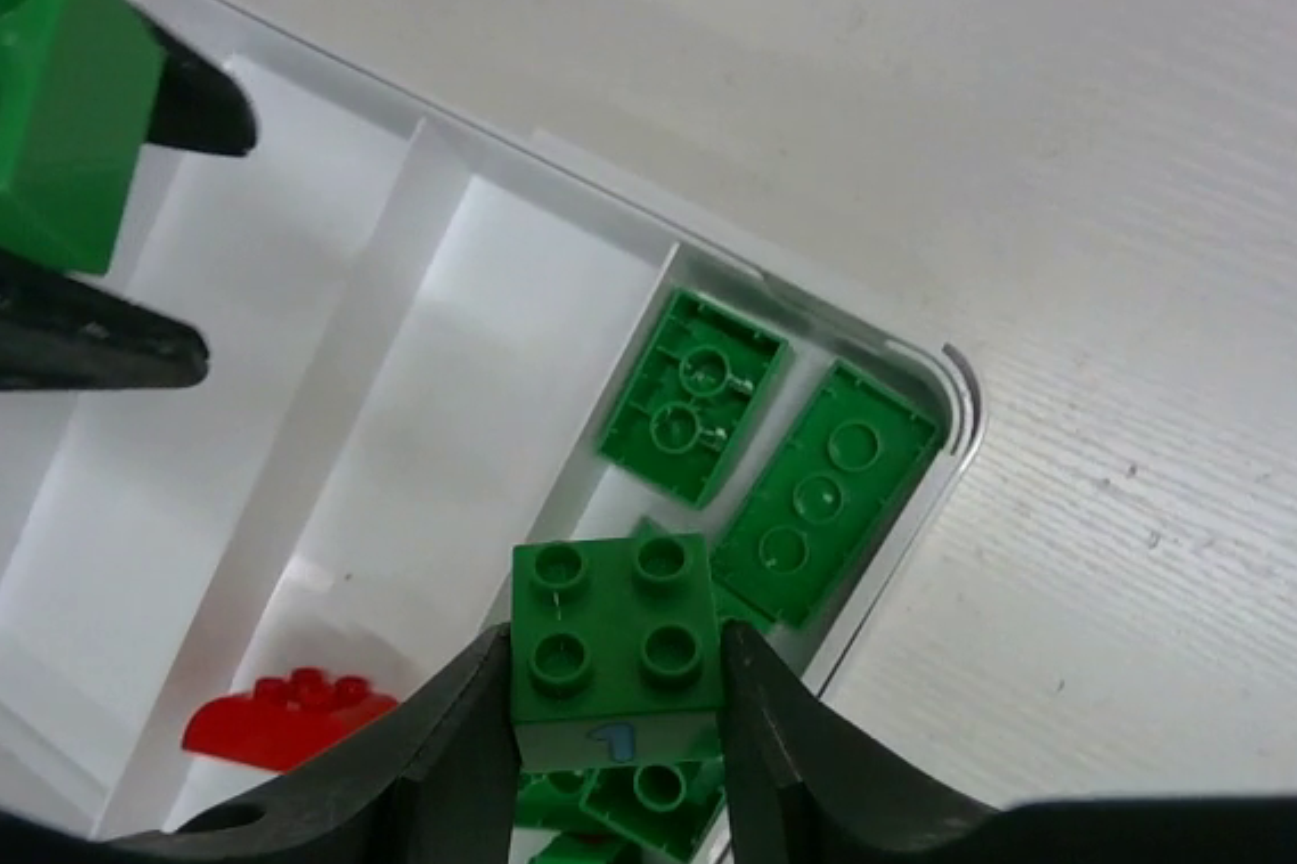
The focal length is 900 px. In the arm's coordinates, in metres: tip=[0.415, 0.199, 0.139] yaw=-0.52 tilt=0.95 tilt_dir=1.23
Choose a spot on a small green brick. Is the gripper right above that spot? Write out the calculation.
Small green brick: at (614, 616)
Going straight down, the gripper lands at: (624, 642)
Gap right in the image ≈ 0.001 m
Gap up in the image ≈ 0.005 m
Image right, in the arm's axes = (cos(yaw), sin(yaw)) = (cos(-0.52), sin(-0.52)) = (0.868, -0.497)
Image up, in the arm's axes = (-sin(yaw), cos(yaw)) = (0.497, 0.868)
Move = gap right × image right + gap up × image up = 0.001 × (0.868, -0.497) + 0.005 × (0.497, 0.868) = (0.003, 0.004) m
New position = tip + move = (0.415, 0.199) + (0.003, 0.004) = (0.418, 0.203) m
Distance to move = √(0.003² + 0.004²) = 0.005 m
Lined up (within 0.02 m)? 0.005 < 0.02, so yes
